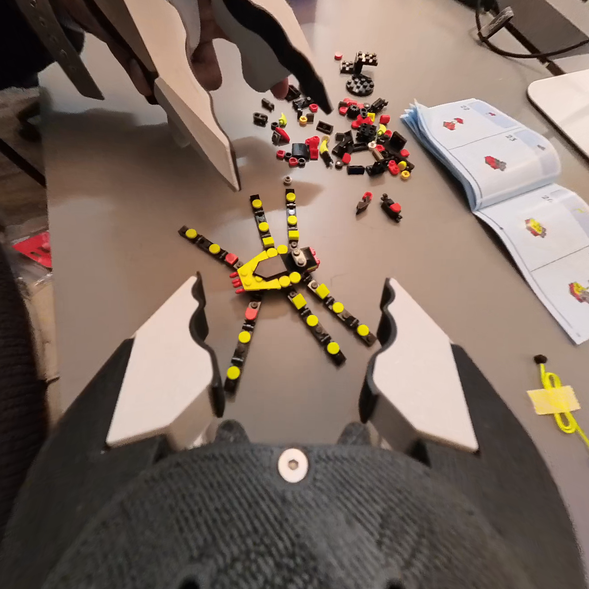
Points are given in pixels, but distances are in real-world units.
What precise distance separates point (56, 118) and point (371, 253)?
0.322 meters

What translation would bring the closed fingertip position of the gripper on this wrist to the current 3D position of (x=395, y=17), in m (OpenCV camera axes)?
(0.136, -0.359, 0.181)

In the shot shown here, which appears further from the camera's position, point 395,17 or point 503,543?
point 395,17

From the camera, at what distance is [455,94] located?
0.288 meters

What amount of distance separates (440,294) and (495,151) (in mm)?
161

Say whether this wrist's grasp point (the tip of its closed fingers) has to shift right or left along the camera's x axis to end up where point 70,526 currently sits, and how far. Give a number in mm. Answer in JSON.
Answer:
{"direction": "left", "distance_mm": 41}

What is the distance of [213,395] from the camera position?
7.1 centimetres

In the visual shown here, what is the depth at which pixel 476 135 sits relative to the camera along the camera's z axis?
24.8 cm

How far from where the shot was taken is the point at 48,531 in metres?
0.044

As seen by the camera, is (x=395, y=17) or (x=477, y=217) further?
(x=395, y=17)

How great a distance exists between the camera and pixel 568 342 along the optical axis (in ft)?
0.631

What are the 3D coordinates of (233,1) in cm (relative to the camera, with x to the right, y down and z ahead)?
(-3.8, -18.3, 15.4)

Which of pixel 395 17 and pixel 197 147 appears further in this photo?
pixel 395 17

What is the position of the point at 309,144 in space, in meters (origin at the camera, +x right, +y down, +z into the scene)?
(0.014, -0.145, 0.240)

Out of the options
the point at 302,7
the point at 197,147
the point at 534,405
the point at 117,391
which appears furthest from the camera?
the point at 302,7

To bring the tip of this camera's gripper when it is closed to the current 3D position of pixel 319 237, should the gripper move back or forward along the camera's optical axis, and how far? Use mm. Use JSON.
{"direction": "forward", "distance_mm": 59}

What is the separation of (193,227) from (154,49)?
0.107 metres

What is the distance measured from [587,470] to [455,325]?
0.384 ft

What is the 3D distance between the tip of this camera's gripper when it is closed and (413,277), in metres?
0.111

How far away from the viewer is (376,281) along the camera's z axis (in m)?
0.201

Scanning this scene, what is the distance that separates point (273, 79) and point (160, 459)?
25.4cm

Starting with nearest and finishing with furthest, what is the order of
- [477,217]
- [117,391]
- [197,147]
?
[117,391], [197,147], [477,217]

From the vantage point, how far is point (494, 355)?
0.185 meters

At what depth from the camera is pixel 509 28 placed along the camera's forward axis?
13.92 inches

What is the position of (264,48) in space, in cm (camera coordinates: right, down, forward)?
(-2.2, -17.8, 17.9)

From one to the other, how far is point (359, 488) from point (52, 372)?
22.6 cm

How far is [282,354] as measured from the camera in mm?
176
